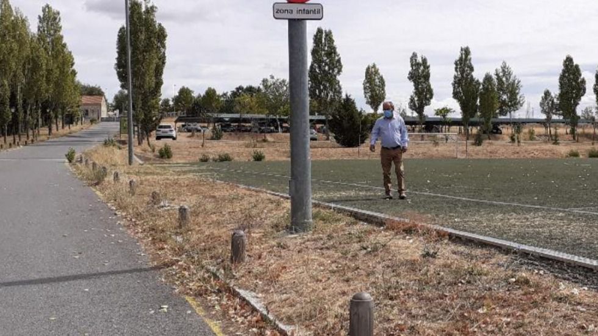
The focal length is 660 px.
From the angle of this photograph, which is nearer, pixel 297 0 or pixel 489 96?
pixel 297 0

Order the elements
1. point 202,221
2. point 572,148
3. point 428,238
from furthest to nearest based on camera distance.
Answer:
point 572,148
point 202,221
point 428,238

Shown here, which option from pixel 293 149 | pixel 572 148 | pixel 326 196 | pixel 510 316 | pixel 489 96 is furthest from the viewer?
pixel 489 96

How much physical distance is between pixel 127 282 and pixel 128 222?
15.8 feet

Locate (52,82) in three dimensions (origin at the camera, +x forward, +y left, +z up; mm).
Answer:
(68438, 25740, 8909)

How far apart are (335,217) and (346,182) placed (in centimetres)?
843

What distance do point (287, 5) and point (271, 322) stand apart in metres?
4.67

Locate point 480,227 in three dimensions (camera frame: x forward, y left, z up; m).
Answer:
(8.27, -2.29, -0.75)

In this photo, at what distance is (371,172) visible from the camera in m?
22.8

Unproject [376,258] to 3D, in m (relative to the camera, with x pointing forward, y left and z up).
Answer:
(6.80, -0.81, -0.94)

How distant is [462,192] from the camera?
13.8 m

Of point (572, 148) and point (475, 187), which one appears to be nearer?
point (475, 187)

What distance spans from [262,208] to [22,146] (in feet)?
162

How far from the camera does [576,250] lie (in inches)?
254

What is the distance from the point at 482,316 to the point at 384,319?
0.71 m

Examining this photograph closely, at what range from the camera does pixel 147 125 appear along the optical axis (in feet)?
165

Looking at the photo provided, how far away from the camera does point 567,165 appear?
27.3m

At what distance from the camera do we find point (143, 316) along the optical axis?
5.58 metres

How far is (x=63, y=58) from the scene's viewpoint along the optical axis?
237 feet

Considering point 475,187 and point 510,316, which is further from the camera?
point 475,187

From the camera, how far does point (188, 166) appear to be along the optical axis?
3034 cm

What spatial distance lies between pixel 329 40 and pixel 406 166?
47.3m

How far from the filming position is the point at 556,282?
17.3ft
